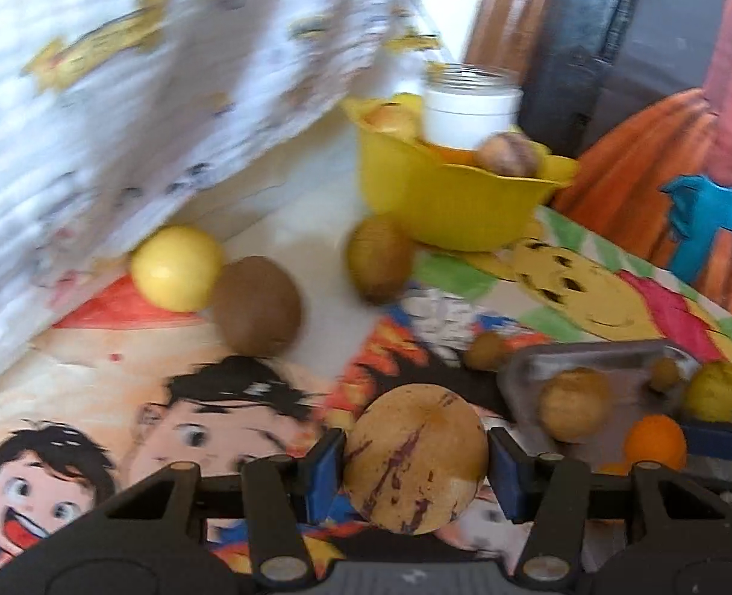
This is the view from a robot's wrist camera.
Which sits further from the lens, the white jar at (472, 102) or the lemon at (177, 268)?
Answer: the white jar
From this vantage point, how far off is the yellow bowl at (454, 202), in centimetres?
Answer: 33 cm
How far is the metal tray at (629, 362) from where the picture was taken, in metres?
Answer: 0.30 m
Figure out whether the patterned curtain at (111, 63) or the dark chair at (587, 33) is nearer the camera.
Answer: the patterned curtain
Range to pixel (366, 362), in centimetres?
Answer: 27 cm
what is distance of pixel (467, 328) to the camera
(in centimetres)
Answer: 31 cm
